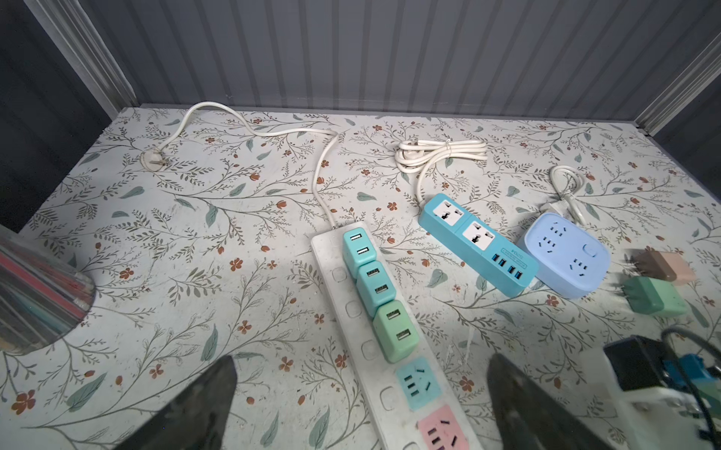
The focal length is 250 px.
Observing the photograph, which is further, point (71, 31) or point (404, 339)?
point (71, 31)

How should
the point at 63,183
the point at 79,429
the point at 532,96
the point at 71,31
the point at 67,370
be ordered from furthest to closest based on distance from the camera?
the point at 532,96, the point at 71,31, the point at 63,183, the point at 67,370, the point at 79,429

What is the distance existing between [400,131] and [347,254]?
0.33m

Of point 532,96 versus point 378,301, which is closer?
point 378,301

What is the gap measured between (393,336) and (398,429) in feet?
0.25

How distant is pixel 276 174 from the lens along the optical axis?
0.42 meters

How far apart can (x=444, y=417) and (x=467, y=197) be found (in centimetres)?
30.4

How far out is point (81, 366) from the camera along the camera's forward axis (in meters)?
0.26

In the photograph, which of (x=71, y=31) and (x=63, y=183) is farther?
(x=71, y=31)

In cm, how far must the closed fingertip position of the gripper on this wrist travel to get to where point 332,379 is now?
19.9

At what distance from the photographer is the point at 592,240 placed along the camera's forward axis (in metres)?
0.35

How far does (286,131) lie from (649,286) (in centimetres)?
58.3

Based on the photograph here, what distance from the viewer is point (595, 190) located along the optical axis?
45.5 centimetres

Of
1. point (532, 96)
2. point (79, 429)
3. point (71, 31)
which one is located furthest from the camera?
point (532, 96)

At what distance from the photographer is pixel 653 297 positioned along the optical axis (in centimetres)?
31.3

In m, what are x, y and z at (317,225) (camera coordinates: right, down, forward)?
(-0.064, 0.001, 0.372)

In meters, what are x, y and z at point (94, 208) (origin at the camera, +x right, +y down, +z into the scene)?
(-0.382, -0.023, 0.361)

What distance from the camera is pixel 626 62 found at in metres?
0.53

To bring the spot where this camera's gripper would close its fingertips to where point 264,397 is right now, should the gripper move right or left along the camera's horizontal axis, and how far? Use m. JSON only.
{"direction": "left", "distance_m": 0.095}

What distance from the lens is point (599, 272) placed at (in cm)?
32.3

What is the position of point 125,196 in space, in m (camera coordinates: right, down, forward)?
(-0.351, -0.040, 0.377)

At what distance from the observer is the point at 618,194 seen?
0.45 m

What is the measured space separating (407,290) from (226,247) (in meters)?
0.25

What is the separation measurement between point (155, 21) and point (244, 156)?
0.27 meters

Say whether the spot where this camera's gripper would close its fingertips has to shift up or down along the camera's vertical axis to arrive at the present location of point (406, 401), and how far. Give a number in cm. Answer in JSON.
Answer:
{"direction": "down", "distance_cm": 10.0}

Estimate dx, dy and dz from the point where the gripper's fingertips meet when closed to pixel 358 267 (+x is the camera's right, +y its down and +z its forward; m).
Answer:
(-0.002, -0.010, 0.167)

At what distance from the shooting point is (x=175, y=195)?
0.38 meters
